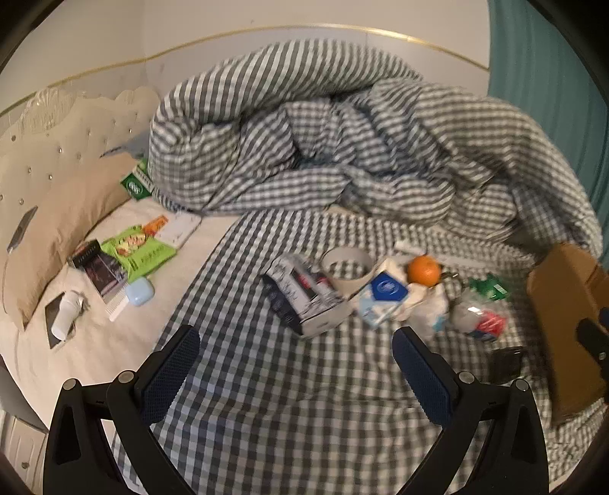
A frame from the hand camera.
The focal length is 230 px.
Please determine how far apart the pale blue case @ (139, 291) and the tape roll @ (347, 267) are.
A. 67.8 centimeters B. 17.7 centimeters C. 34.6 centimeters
C. 34.6 centimeters

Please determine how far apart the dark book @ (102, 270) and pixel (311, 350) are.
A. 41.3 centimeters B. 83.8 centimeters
A. 41.3 centimeters

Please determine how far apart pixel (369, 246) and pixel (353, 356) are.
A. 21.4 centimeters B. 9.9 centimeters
A. 21.4 centimeters

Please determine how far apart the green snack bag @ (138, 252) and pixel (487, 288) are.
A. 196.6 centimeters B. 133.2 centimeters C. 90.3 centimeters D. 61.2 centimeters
D. 61.2 centimeters

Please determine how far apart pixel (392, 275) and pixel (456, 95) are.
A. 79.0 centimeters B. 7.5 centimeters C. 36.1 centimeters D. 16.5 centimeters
C. 36.1 centimeters

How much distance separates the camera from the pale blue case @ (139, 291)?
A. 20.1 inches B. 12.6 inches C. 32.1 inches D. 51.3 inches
B. 12.6 inches

